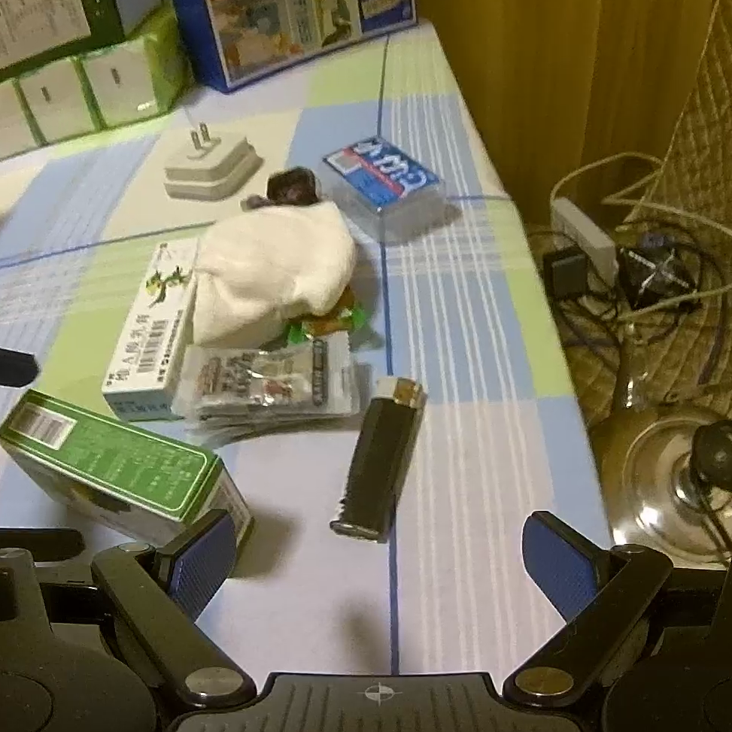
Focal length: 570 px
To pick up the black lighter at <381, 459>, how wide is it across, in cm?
about 2.7 centimetres
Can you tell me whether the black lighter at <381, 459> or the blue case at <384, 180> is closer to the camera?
the black lighter
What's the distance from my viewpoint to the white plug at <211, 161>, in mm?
about 396 millimetres
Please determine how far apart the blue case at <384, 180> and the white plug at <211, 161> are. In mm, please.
about 144 millimetres
